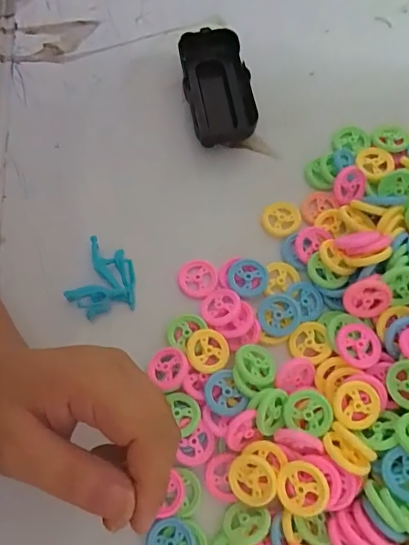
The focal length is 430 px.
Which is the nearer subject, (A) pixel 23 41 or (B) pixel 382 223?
(B) pixel 382 223

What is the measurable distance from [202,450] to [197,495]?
2.8 centimetres

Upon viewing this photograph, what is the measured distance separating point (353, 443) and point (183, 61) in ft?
1.121

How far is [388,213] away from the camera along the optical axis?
1.041 ft

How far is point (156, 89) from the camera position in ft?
1.320

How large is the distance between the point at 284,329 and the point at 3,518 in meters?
0.227

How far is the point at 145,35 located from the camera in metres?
0.418

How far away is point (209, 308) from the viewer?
31.1 cm

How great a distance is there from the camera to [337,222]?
13.20 inches

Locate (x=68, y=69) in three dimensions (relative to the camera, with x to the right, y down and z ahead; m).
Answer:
(-0.130, -0.193, 0.407)

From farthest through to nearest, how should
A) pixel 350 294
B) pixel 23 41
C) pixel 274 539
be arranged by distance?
pixel 23 41 → pixel 350 294 → pixel 274 539

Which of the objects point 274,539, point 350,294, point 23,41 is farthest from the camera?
point 23,41

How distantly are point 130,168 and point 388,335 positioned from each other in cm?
28.5

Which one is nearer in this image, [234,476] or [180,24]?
[234,476]

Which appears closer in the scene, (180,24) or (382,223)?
(382,223)

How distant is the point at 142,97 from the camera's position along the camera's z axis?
0.411 m

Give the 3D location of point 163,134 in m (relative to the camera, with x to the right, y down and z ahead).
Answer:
(-0.040, -0.134, 0.419)

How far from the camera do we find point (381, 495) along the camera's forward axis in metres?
0.247

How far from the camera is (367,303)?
0.956 feet

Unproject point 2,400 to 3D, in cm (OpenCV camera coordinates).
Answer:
(-9.3, 5.9, 18.9)

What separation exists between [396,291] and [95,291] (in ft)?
0.685

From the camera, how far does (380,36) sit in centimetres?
42.0

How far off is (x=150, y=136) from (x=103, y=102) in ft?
0.176
